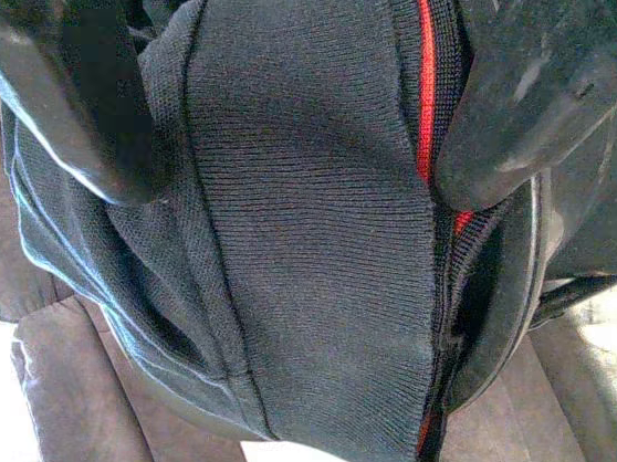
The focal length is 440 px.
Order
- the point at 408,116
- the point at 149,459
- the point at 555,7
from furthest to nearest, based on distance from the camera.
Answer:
1. the point at 149,459
2. the point at 408,116
3. the point at 555,7

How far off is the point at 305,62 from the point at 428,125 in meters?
0.03

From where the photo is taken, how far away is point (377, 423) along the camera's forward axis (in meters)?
0.12

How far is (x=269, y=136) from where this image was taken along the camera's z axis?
10.2cm

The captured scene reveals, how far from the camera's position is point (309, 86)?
0.330 ft

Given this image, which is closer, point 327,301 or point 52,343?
point 327,301

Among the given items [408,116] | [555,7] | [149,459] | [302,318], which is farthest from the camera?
[149,459]

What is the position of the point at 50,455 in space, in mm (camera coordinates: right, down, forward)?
(-492, 430, 808)

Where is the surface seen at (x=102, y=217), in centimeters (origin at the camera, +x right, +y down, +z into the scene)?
(-5.4, -0.4, 11.1)

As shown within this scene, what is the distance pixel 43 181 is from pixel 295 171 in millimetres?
71

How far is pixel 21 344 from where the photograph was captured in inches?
33.00

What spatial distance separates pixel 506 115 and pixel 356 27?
4.4 centimetres

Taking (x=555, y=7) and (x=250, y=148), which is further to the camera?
(x=250, y=148)

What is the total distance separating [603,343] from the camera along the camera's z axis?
0.70 meters

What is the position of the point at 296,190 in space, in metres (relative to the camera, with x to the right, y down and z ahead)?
(-0.003, -0.010, 0.103)

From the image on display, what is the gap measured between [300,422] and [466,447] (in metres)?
0.46

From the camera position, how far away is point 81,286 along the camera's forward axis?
140 mm

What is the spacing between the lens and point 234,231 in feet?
0.35

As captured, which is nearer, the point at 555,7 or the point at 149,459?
the point at 555,7

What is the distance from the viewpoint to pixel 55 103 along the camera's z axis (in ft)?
0.20

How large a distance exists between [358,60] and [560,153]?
0.05 meters

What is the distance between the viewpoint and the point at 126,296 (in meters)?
0.12

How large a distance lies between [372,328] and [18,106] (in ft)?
0.28
